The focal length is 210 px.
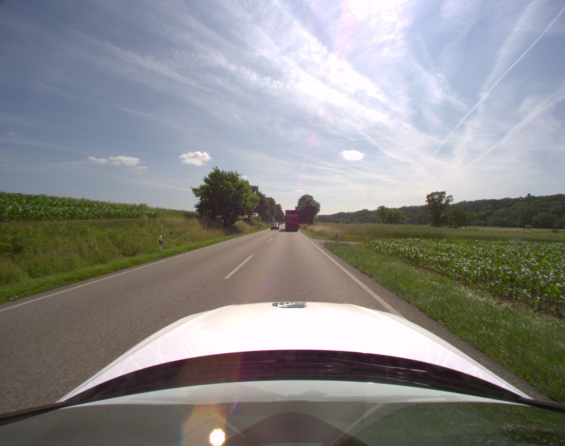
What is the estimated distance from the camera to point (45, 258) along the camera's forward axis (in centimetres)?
721

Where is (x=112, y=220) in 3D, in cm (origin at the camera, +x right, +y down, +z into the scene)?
(-1198, -11, 1459)

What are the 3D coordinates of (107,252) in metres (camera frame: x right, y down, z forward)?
(-7.98, 1.37, 9.44)

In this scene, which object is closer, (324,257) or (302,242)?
(324,257)

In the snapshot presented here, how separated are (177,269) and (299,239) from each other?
13045 millimetres

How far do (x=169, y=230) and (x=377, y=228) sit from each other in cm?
2043

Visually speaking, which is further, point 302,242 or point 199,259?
point 302,242

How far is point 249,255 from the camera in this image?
9.92 m

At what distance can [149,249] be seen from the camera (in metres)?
11.9

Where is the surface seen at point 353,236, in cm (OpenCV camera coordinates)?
(712, 155, 2251)

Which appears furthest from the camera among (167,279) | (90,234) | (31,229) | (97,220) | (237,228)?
(237,228)

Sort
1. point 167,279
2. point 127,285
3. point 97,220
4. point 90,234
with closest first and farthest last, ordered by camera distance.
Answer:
point 127,285 → point 167,279 → point 90,234 → point 97,220

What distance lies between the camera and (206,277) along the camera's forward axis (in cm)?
603

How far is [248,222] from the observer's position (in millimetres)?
55225

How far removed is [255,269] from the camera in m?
6.98

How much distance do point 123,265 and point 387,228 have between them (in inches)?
913

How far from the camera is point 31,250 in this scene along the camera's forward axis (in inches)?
301

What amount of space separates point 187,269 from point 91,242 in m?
5.98

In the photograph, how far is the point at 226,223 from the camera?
33.5 meters

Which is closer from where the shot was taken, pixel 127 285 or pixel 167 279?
pixel 127 285

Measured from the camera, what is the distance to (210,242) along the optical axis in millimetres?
15774

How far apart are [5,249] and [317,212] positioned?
5643 centimetres

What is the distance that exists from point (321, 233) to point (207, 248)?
17.7 metres
